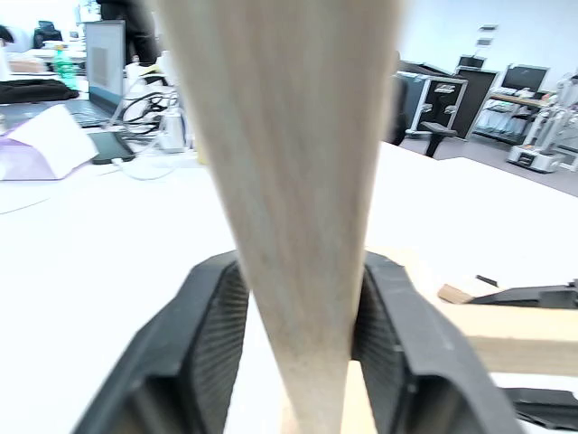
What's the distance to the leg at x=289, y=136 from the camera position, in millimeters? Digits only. 42
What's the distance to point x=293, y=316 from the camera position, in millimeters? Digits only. 68
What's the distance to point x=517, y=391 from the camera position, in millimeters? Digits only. 155
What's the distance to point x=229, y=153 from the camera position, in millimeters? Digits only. 44
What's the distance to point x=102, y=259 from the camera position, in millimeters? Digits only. 292
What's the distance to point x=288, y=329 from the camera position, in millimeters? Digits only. 71
